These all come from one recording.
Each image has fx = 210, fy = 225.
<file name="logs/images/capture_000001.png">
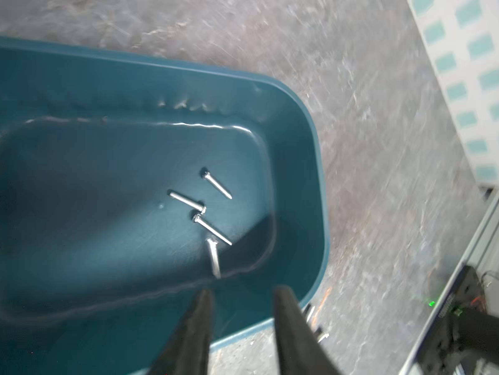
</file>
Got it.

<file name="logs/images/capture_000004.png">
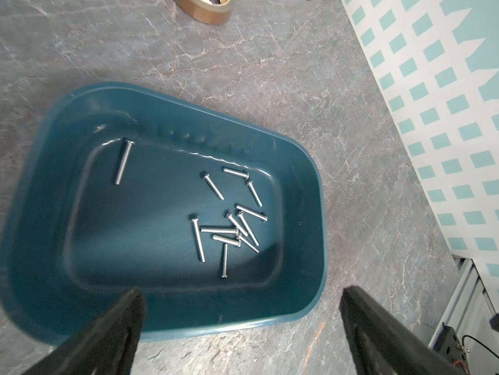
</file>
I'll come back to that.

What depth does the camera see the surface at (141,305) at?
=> 95 millimetres
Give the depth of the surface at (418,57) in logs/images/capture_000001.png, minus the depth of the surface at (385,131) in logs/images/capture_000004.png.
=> -92 millimetres
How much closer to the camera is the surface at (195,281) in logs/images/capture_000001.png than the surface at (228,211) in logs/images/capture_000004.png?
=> 60 millimetres
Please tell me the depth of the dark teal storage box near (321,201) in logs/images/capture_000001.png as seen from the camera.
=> 170 millimetres
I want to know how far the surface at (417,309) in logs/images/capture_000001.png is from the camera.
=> 321 millimetres
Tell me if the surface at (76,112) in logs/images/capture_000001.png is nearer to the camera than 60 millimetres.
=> no
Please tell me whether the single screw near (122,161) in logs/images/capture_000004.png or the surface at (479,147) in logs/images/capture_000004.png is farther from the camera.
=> the surface at (479,147) in logs/images/capture_000004.png
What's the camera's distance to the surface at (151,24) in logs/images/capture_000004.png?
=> 241 millimetres
